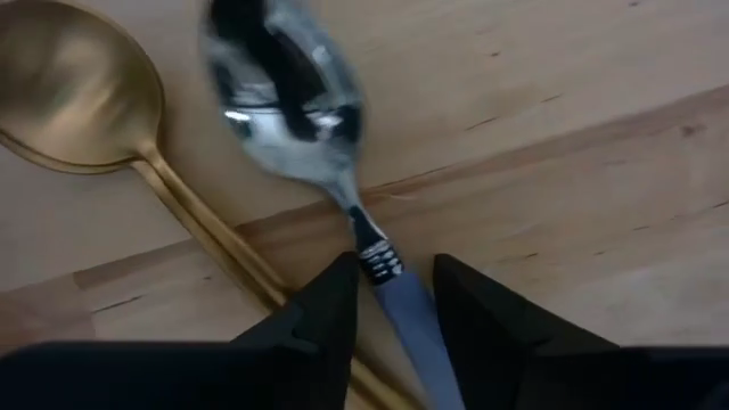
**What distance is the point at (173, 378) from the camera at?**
0.035 metres

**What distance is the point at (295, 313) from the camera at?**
0.067 metres

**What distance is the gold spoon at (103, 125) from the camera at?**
0.092 metres

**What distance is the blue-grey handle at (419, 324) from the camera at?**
0.106 metres

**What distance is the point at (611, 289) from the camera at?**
0.113 metres

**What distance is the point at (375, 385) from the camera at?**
0.111 metres

